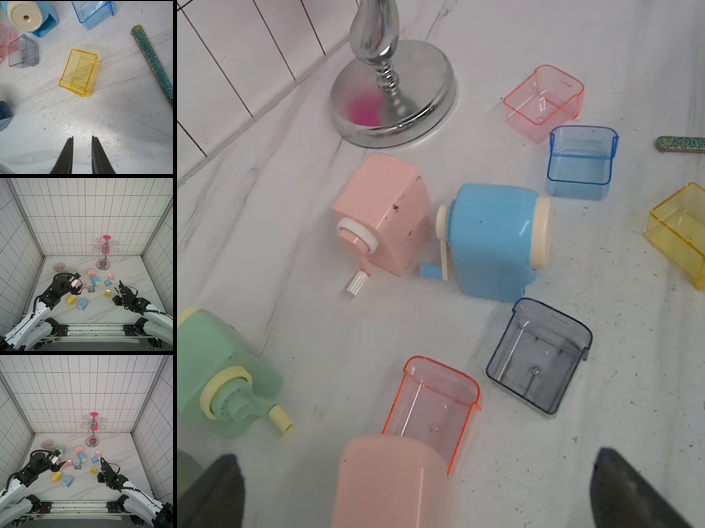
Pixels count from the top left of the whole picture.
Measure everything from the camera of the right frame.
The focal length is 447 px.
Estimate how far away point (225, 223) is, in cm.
47.1
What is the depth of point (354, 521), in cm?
22.5
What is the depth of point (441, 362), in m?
0.337
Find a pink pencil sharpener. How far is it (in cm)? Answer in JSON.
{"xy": [388, 507], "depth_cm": 22.5}
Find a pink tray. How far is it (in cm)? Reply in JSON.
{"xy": [433, 410], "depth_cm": 32.0}
